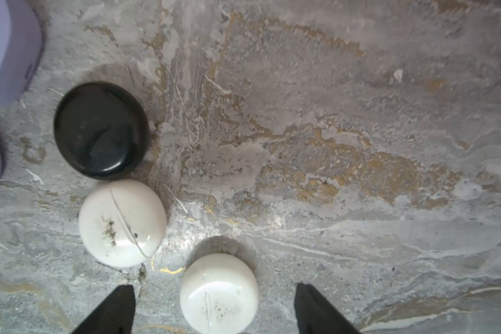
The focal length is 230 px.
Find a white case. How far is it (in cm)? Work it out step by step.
Pixel: (218, 295)
Endpoints: (179, 295), (258, 295)
Apparent size = 258 - 179 = 79 px
Actual size ~ 4.8 cm
Depth = focal length * actual size / apparent size = 230 * 4.8 / 79 = 14.0 cm
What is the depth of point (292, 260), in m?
0.148
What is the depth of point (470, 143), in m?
0.132
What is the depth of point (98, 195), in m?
0.124
